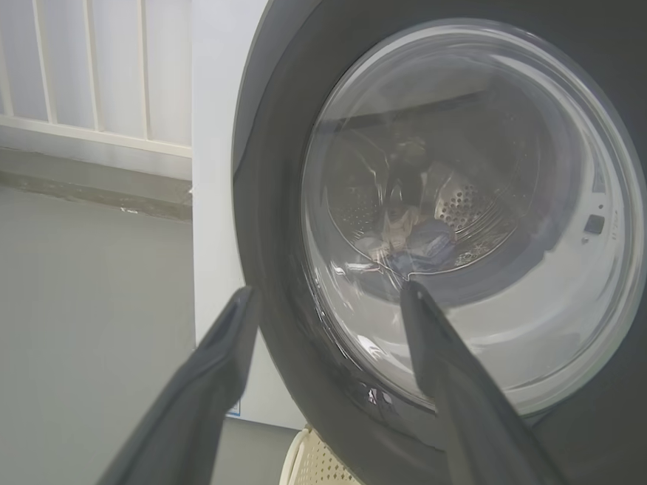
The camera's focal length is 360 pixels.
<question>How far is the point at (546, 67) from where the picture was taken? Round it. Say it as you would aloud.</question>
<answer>thirty-two centimetres</answer>
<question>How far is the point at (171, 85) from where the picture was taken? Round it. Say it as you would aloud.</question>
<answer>one hundred five centimetres</answer>
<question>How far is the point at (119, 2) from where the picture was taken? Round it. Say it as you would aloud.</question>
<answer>ninety-four centimetres</answer>
